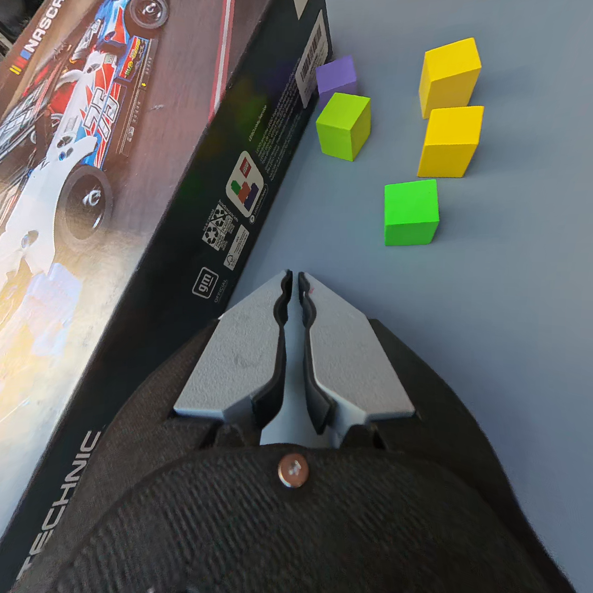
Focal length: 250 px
the camera and the point at (342, 199) more than 0.07 m apart? (yes/no) -> Yes.
the camera and the point at (393, 314) more than 0.3 m apart? (yes/no) -> No.
the camera and the point at (142, 127) more than 0.07 m apart? (yes/no) -> Yes.
the camera and the point at (270, 494) more than 0.08 m apart? (yes/no) -> No.
the camera and the point at (293, 82) more than 0.3 m apart? (yes/no) -> No.
the camera and the point at (48, 55) more than 0.4 m apart? (yes/no) -> No.
Is the gap between the camera and the point at (461, 592) smaller than 0.075 m? (yes/no) -> Yes.
